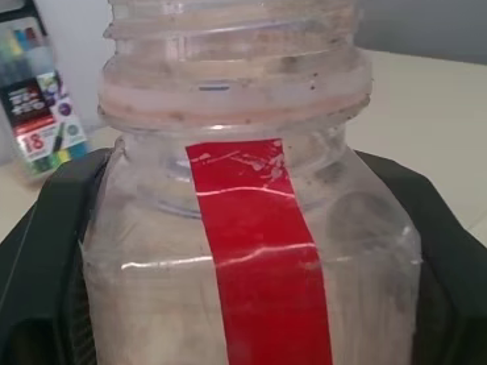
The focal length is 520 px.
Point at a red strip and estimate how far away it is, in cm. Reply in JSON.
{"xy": [271, 285], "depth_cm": 6.0}
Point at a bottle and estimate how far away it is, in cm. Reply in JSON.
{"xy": [250, 258], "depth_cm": 6.0}
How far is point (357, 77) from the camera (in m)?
0.069
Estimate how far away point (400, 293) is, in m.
0.063
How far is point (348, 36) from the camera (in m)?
0.070
